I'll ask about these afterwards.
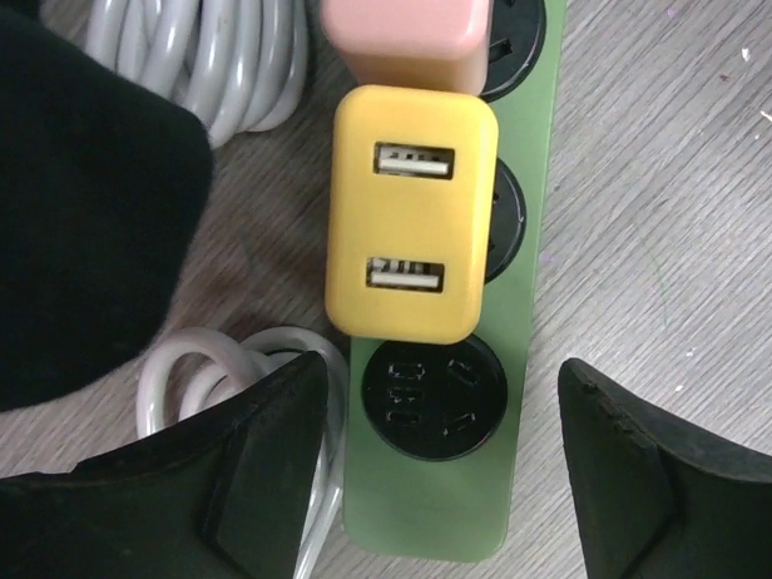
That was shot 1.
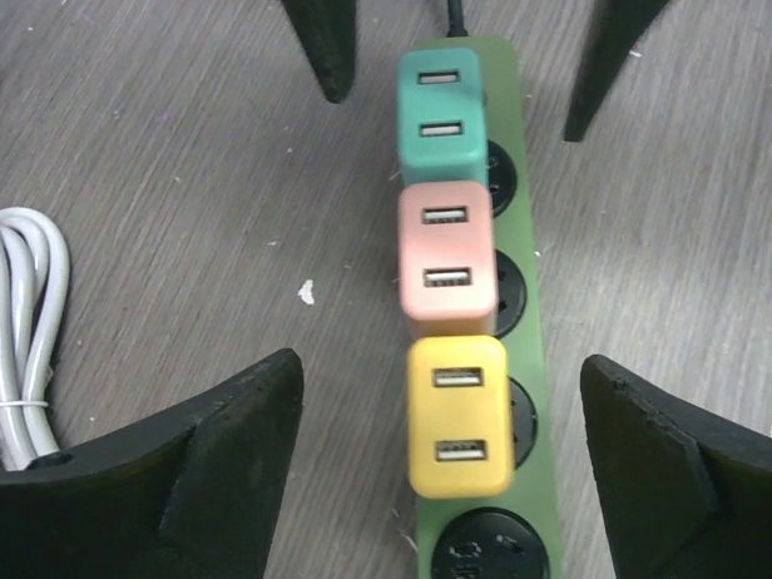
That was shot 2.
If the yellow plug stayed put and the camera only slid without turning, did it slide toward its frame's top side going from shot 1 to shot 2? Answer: yes
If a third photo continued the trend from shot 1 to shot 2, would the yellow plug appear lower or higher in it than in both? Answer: lower
